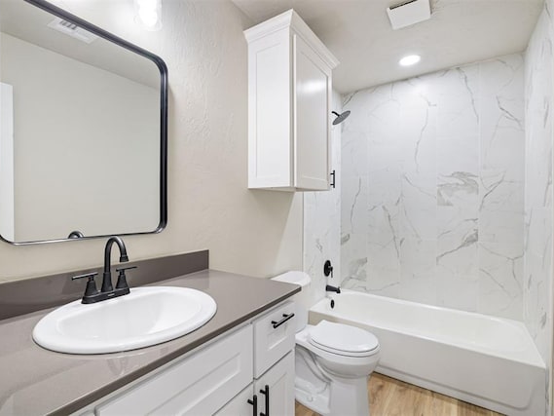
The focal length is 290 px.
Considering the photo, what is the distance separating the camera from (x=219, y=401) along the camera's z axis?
0.78 meters

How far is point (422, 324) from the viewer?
2580mm

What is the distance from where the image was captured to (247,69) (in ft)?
5.70

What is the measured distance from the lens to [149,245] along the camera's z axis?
1.20m

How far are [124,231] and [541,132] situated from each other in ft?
7.67

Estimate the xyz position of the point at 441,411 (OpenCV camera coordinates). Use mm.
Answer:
(1012, 1256, 1844)

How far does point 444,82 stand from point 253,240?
85.6 inches

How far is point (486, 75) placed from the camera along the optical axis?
2413 mm

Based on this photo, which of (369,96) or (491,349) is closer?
(491,349)

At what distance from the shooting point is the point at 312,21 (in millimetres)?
1834

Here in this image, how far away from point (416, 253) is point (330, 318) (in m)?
1.02

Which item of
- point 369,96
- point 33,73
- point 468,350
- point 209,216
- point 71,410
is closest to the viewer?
point 71,410

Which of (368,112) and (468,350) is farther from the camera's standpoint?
(368,112)

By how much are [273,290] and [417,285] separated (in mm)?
2077

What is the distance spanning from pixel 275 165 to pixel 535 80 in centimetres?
180

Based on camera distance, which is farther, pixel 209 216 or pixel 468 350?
pixel 468 350

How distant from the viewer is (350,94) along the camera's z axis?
3048mm

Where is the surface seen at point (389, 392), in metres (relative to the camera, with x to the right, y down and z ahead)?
(0.76, 1.25, 2.01)

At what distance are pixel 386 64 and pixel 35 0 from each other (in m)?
2.34

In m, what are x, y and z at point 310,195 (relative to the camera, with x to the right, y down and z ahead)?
(0.28, -0.11, 2.49)

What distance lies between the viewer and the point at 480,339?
2.35m

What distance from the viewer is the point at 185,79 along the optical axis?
136 cm

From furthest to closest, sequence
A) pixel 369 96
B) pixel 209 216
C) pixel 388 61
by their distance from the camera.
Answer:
1. pixel 369 96
2. pixel 388 61
3. pixel 209 216
